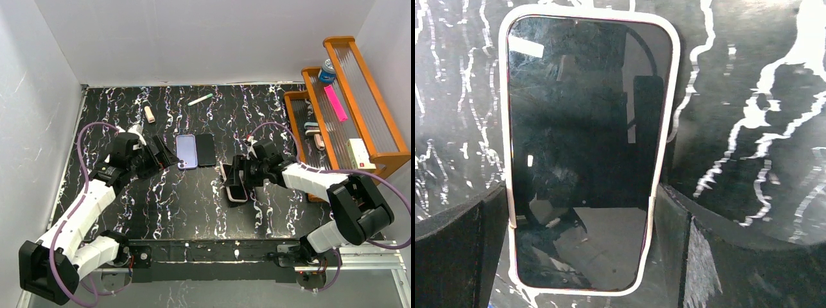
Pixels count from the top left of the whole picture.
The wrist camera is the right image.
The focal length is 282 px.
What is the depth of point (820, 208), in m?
0.115
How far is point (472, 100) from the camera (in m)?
0.216
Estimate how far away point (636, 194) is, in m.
0.136
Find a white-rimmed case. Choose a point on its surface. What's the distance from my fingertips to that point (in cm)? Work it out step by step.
Where the fingertips would meet: at (582, 188), depth: about 14.9 cm
White-rimmed case: at (581, 139), depth: about 12.6 cm
Ahead = object depth - fingertip depth = 12.6 - 14.9 = -2.3 cm
Right of the fingertips: about 0.1 cm
Down from the fingertips: about -2.5 cm
Total distance = sqrt(ahead^2 + right^2 + down^2) = sqrt((-2.3)^2 + 0.1^2 + (-2.5)^2) = 3.4 cm
